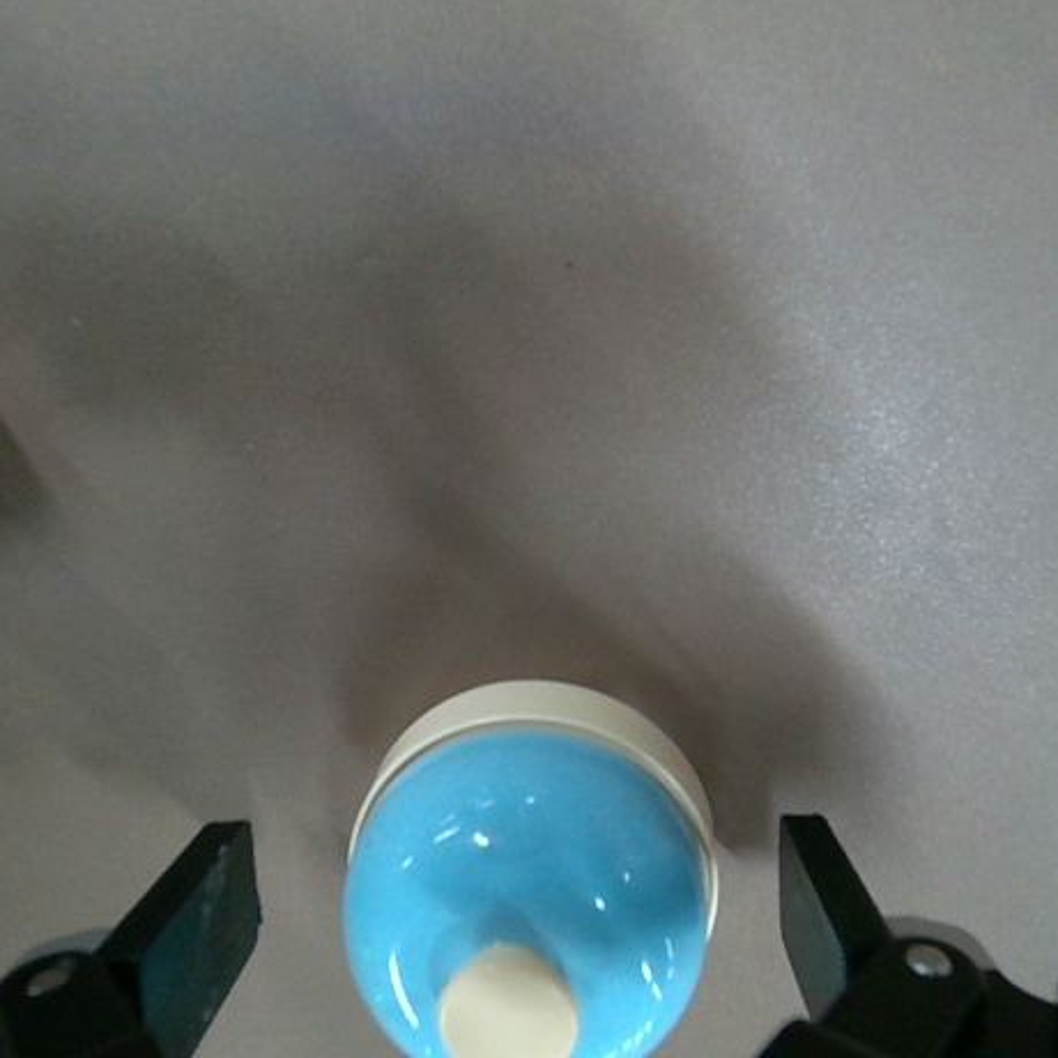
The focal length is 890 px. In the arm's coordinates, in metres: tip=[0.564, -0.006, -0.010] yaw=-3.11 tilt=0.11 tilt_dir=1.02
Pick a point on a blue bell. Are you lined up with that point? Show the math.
Blue bell: pixel (523, 875)
Spot straight below the gripper: (517, 833)
Offset right in the picture ≈ 0.007 m
Offset up in the picture ≈ 0.018 m, ignoring height (the point only appears below the landing spot because of the viewpoint)
Picture right, in the arm's axes = (cos(yaw), sin(yaw)) = (cos(-3.11), sin(-3.11)) = (-1.000, -0.032)
Picture up, in the arm's axes = (-sin(yaw), cos(yaw)) = (0.032, -1.000)
Move = offset right × picture right + offset up × picture up = 0.007 × (-1.000, -0.032) + 0.018 × (0.032, -1.000) = (-0.006, -0.018) m
New position = tip + move = (0.564, -0.006) + (-0.006, -0.018) = (0.558, -0.024) m
Length of the move = √((-0.006)² + (-0.018)²) = 0.019 m
Lined up (within 0.02 m)? 0.019 < 0.02, so yes
